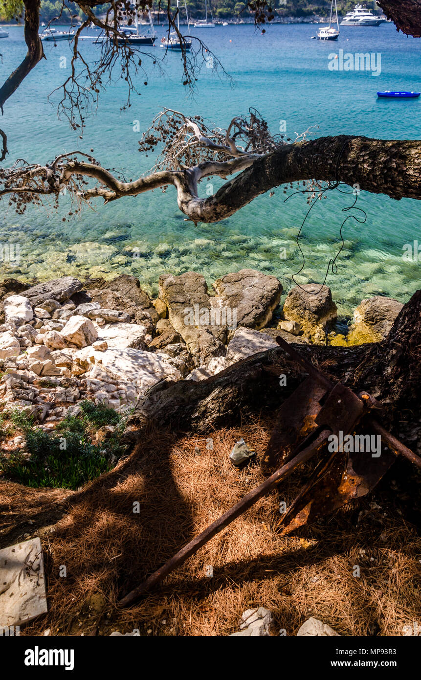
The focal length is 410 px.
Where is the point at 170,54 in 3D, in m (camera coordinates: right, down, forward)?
(-4.19, -30.24, 43.38)

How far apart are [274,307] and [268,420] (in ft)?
19.7

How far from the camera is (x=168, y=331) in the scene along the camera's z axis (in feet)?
25.3

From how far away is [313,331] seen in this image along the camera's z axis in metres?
7.89

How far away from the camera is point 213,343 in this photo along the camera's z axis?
7082 mm

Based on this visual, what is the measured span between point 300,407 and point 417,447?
625 millimetres

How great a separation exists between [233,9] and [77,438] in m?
60.9

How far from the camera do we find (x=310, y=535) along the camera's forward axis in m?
2.17

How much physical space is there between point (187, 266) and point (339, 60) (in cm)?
3386

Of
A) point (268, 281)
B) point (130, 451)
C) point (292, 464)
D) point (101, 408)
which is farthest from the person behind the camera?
point (268, 281)

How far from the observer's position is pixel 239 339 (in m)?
5.99

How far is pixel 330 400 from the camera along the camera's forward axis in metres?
2.10

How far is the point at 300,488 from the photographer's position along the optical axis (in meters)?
2.39

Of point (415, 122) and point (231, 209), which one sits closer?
point (231, 209)

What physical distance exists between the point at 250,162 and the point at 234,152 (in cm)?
73

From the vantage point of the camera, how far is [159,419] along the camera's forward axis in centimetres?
304

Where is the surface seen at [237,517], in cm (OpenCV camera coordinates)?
(15, 95, 220)

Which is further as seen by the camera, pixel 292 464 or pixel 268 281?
pixel 268 281

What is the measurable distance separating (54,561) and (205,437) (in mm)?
1151

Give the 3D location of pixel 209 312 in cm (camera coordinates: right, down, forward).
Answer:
(-2, -55, 823)

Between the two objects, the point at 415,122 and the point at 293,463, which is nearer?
the point at 293,463

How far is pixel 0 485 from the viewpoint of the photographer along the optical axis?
9.79 ft

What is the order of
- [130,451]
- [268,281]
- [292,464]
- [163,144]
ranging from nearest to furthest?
1. [292,464]
2. [130,451]
3. [268,281]
4. [163,144]
